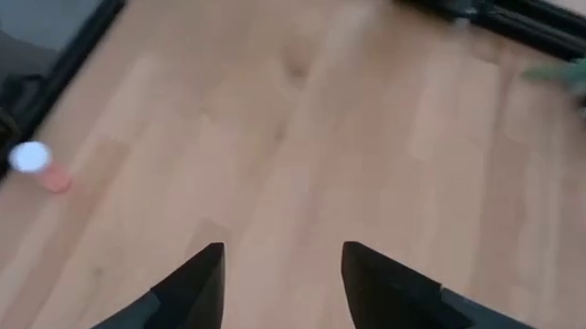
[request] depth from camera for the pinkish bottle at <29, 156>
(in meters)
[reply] 0.294m
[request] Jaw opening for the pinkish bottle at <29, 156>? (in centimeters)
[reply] 2.4cm
